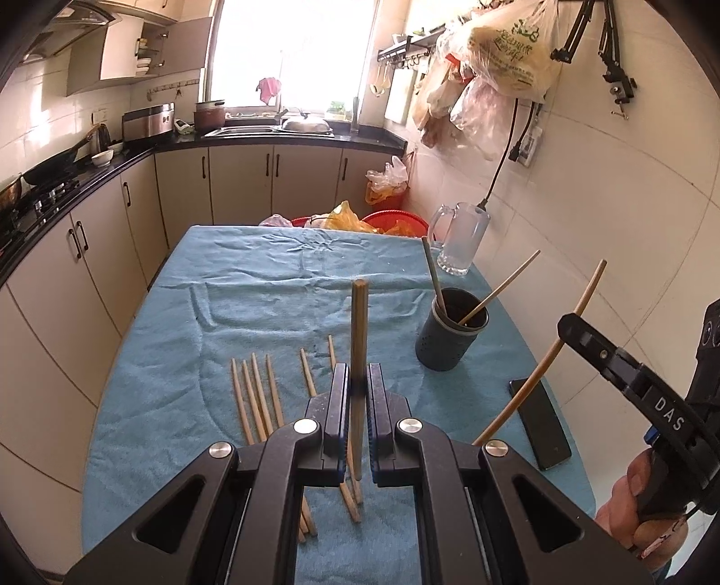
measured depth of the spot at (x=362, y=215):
160 centimetres.
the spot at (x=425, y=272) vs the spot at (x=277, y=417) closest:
The spot at (x=277, y=417).
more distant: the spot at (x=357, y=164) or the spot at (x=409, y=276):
The spot at (x=357, y=164).
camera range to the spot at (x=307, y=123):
133 centimetres.
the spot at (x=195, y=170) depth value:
122 centimetres.
